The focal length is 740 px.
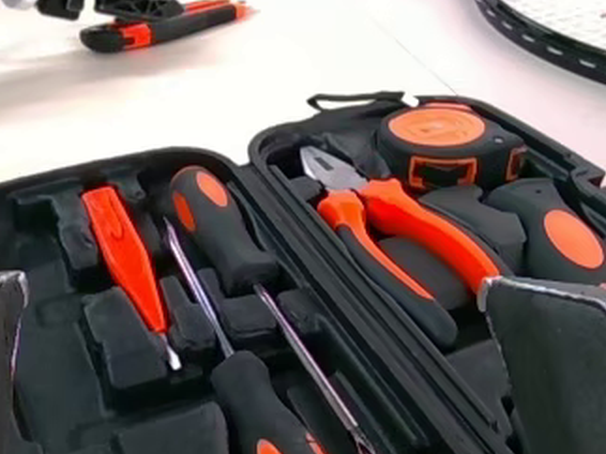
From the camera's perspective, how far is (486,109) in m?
0.405

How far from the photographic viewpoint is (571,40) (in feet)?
1.774

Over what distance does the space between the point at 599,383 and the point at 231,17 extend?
57.6cm

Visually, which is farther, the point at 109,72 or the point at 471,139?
the point at 109,72

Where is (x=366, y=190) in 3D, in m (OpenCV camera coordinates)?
(0.028, -0.016, 0.341)

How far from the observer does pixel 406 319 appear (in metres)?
0.264

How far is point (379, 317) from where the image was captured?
268 millimetres

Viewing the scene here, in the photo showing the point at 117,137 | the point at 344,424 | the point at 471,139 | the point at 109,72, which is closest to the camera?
the point at 344,424

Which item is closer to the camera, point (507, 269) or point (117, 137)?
point (507, 269)

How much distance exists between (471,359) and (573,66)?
34.2 cm

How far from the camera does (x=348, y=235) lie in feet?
1.020

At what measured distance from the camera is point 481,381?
0.250m

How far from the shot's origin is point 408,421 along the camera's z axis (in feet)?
0.771

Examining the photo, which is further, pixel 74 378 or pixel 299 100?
pixel 299 100

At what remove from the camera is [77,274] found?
30.1 cm

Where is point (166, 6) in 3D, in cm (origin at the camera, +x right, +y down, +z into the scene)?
(-10.3, -16.5, 56.0)

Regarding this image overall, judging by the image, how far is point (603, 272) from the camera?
0.960 ft

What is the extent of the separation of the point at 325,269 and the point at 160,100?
0.779 feet

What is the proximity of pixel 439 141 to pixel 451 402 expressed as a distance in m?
0.159

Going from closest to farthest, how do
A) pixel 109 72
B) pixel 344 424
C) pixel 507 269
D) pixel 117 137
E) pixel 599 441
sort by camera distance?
pixel 599 441
pixel 344 424
pixel 507 269
pixel 117 137
pixel 109 72

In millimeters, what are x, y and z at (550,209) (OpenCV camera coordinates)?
(103, -7, 329)

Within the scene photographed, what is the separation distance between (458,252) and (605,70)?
27.7 cm
